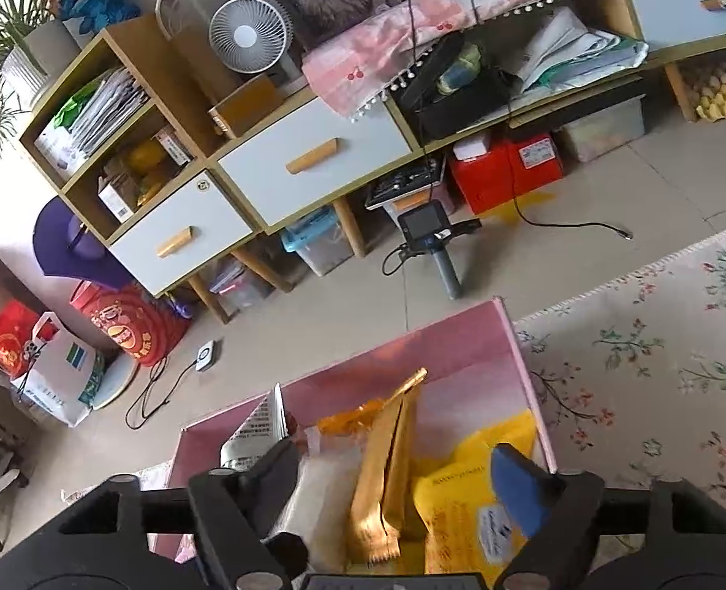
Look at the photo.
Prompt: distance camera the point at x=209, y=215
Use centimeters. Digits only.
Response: 98.2

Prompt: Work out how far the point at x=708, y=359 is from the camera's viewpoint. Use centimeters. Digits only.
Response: 18.9

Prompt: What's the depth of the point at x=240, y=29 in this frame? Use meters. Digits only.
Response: 0.832

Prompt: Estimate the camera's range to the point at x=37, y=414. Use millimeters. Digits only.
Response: 1534

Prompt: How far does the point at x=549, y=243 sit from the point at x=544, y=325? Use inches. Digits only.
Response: 23.4

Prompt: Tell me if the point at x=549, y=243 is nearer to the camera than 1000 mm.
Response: yes

